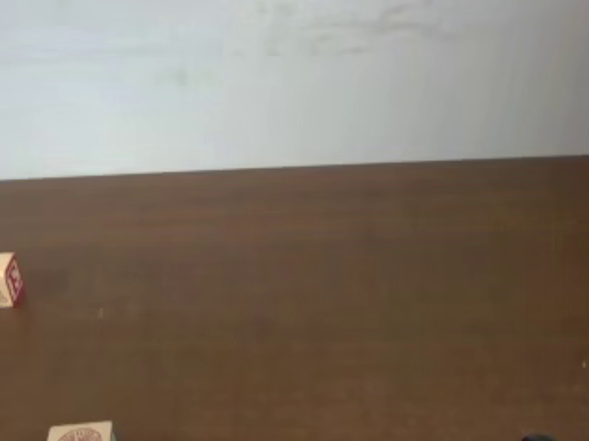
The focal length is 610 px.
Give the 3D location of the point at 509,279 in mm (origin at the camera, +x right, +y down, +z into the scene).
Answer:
(149, 42, 448)

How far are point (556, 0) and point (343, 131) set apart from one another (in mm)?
215

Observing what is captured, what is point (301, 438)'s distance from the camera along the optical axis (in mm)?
316

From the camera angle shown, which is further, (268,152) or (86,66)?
(268,152)

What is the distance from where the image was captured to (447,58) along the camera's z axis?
59.0cm

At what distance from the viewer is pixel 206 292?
43.3cm

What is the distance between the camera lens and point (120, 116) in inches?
23.44

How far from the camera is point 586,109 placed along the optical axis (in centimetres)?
62.2

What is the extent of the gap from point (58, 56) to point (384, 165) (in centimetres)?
33.7

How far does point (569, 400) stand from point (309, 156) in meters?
0.35

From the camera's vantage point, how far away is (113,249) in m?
0.49

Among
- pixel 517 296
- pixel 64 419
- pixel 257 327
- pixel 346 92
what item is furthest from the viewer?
pixel 346 92

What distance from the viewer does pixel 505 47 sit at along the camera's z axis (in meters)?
0.59

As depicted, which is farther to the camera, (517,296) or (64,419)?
(517,296)

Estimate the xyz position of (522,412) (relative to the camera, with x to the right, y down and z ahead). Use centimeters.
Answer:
(11.9, 10.2, 33.4)

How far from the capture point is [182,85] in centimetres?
58.5

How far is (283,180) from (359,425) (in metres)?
0.32

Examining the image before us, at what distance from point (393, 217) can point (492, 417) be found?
0.23 m

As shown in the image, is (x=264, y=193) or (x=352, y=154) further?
(x=352, y=154)

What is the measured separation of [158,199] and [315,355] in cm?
26.5

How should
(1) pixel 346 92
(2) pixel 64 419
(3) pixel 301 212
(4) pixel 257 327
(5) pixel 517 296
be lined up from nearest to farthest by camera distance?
(2) pixel 64 419, (4) pixel 257 327, (5) pixel 517 296, (3) pixel 301 212, (1) pixel 346 92

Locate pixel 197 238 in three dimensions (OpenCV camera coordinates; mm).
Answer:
(-82, 15, 504)

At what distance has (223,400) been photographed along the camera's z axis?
33.8 cm
